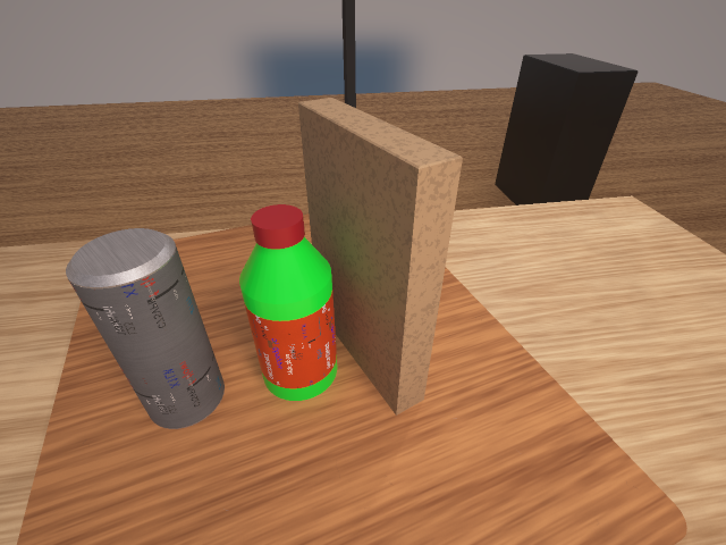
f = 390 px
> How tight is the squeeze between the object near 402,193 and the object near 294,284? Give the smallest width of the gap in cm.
around 1.2 centimetres
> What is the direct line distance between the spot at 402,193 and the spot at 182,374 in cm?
around 17.4 centimetres
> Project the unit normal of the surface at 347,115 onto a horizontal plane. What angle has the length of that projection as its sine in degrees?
around 0 deg
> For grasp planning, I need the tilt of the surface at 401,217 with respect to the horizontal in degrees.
around 90 deg
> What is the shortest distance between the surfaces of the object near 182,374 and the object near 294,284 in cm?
around 2.8 centimetres
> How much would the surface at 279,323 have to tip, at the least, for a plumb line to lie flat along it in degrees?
around 1 deg
